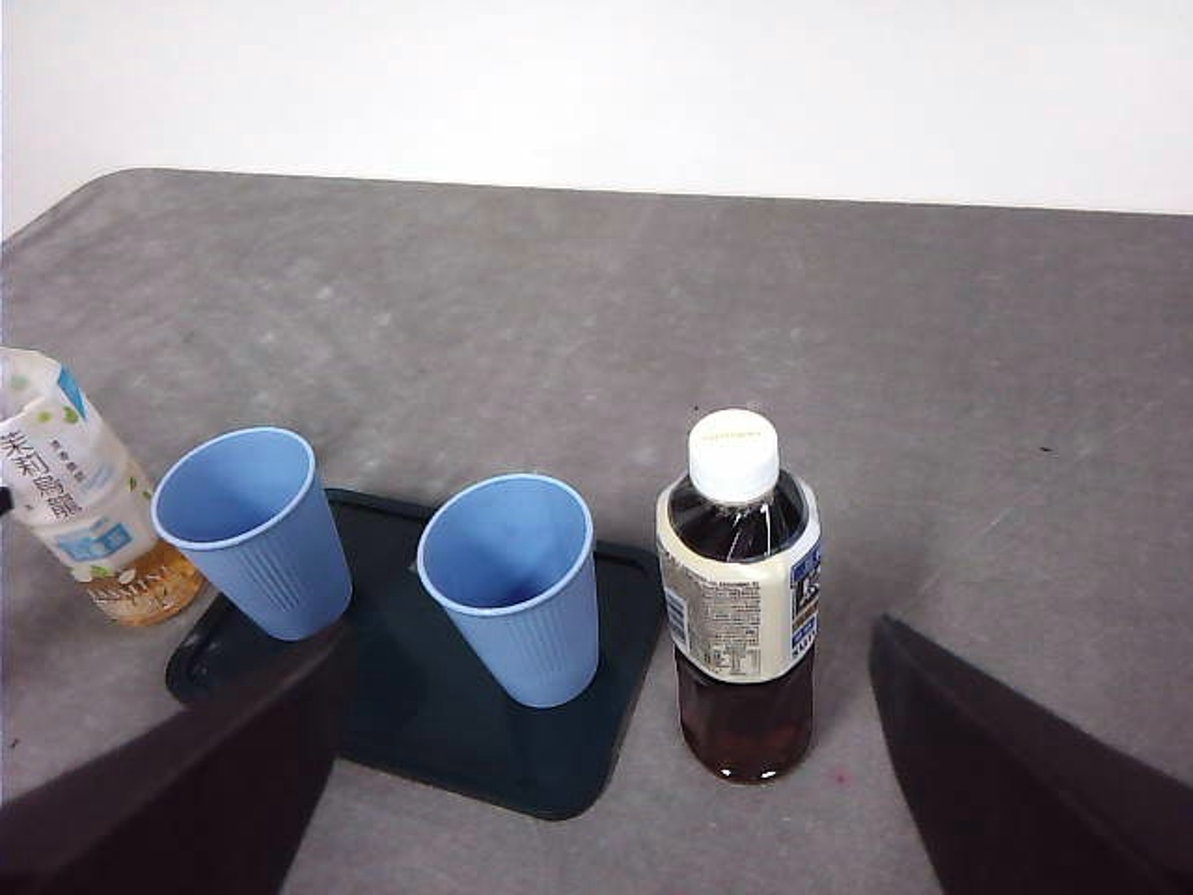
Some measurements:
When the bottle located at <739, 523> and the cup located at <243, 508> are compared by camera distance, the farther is the cup.
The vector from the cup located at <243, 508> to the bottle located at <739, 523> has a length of 32 cm.
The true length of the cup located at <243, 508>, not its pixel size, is 12 cm.
